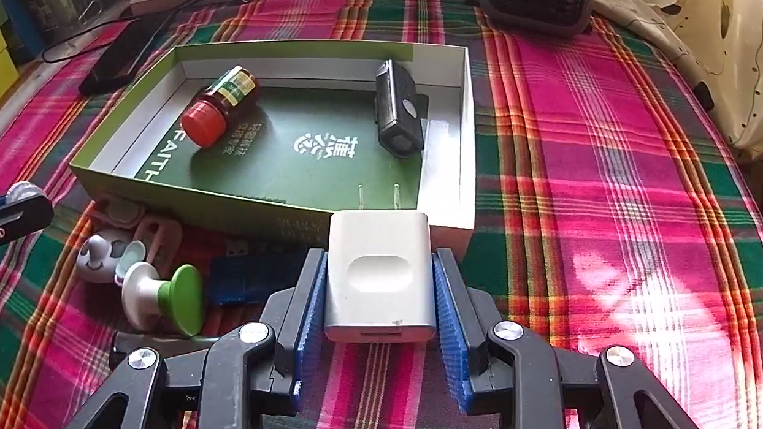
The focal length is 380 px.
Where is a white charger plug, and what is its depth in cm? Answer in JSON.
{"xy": [379, 266], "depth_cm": 10.9}
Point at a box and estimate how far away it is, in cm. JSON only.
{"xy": [138, 155], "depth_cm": 23.4}
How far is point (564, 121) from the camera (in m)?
0.244
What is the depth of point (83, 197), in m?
0.215
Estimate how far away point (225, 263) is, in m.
0.167
